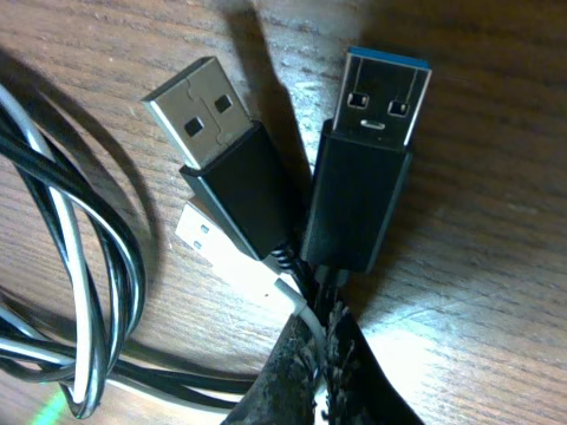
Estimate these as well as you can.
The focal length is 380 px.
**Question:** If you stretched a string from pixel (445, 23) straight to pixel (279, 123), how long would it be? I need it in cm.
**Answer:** approximately 3.2 centimetres

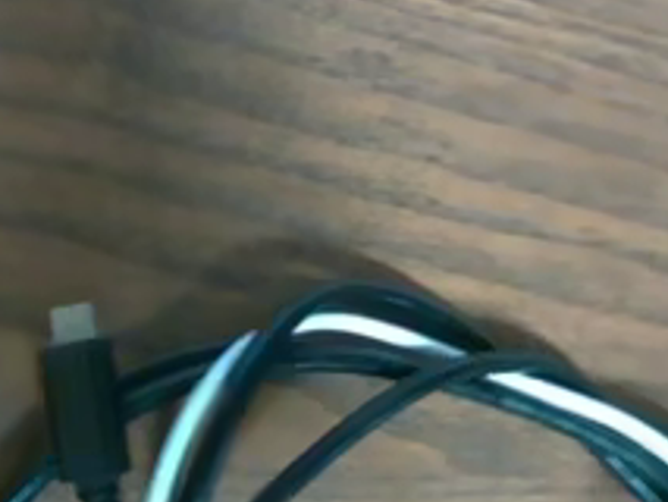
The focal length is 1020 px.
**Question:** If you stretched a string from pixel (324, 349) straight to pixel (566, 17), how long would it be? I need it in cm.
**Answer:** approximately 9.7 centimetres

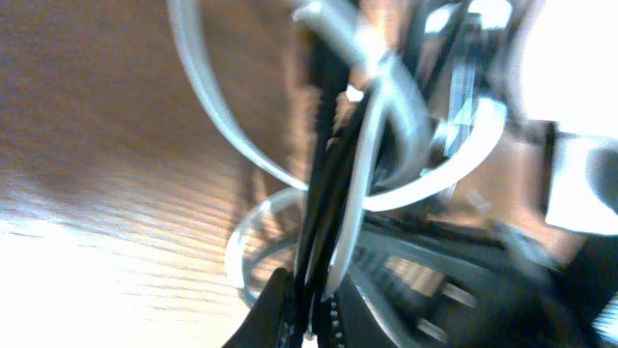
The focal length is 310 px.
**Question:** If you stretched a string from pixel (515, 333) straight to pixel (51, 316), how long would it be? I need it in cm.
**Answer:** approximately 16.5 centimetres

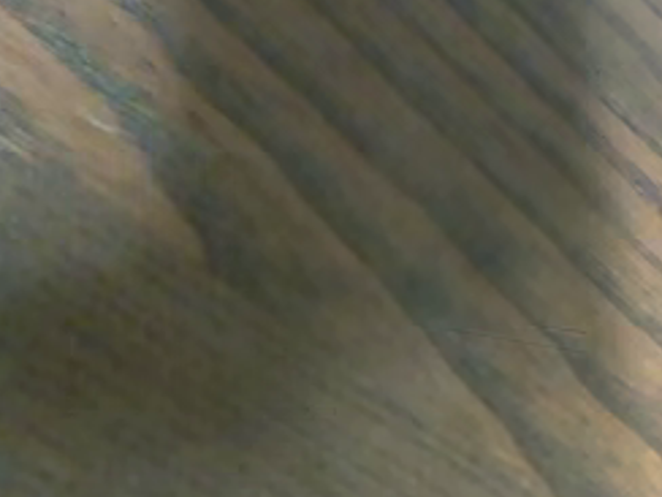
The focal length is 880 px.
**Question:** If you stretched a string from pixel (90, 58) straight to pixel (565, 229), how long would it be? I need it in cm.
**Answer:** approximately 9.0 centimetres

